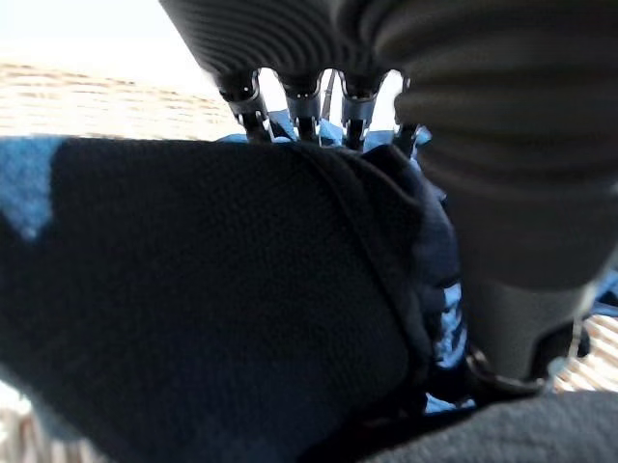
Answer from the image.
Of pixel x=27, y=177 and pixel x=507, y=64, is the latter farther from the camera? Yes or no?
no
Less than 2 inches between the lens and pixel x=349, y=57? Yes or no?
no
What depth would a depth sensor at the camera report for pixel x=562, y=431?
2.7 inches
